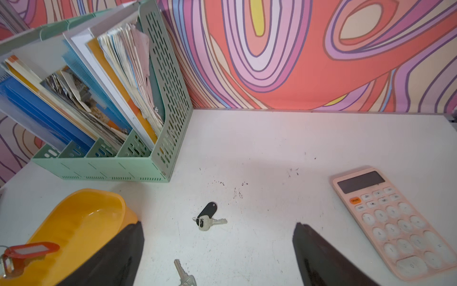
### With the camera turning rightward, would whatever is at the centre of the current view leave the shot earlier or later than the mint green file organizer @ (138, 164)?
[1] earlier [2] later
2

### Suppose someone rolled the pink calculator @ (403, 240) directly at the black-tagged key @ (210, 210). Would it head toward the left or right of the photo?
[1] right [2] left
2

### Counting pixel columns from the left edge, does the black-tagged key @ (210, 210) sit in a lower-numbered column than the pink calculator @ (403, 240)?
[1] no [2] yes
2

